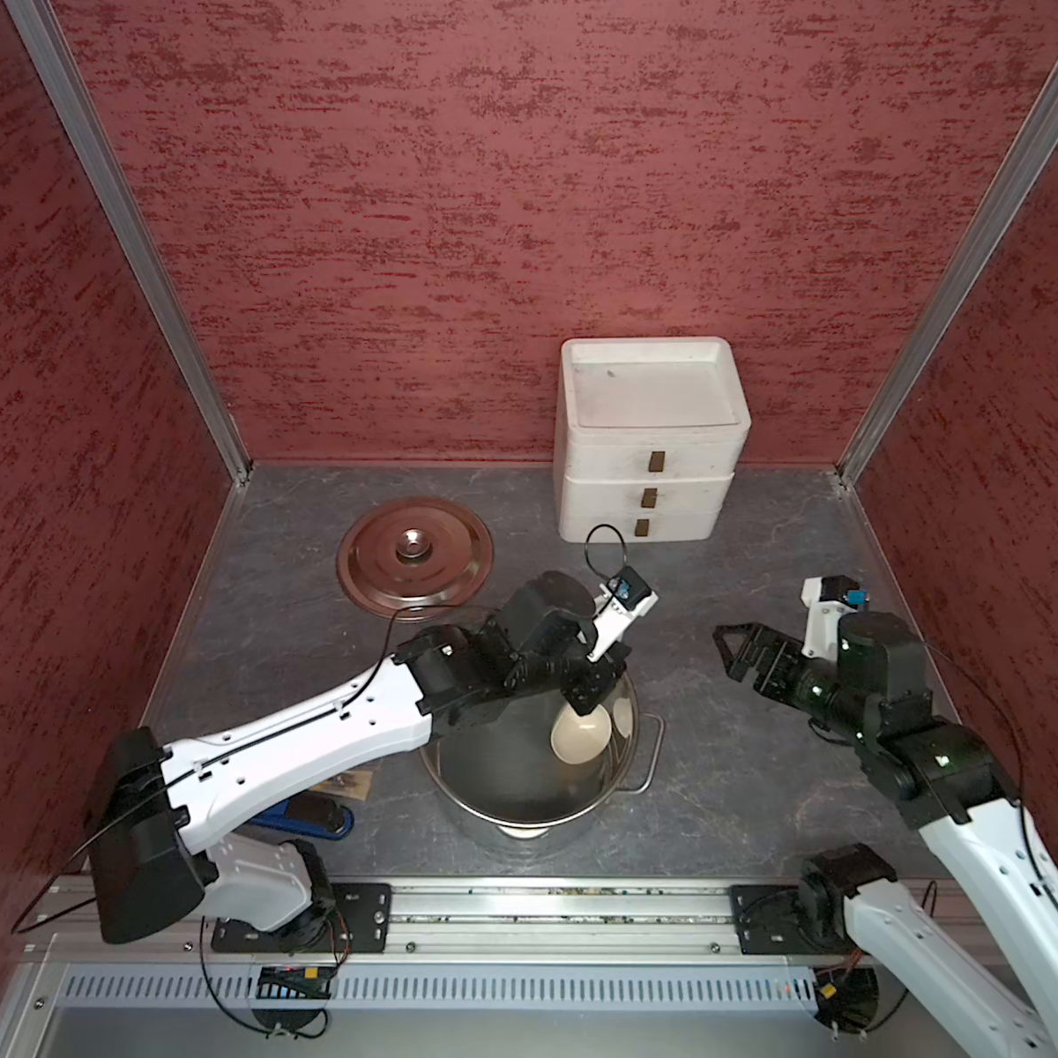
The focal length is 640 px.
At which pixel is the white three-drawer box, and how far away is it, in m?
(651, 435), 0.935 m
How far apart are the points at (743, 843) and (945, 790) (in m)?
0.38
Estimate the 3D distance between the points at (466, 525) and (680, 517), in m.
0.37
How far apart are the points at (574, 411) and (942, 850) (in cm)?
67.1
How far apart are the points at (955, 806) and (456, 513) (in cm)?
83.6
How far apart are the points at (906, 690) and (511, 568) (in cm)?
64.4
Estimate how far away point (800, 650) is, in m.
0.66
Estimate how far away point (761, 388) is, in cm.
112.4
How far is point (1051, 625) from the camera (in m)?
0.81
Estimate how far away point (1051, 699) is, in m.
0.80
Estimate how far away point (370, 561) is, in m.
1.07
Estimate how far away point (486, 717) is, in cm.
52.4
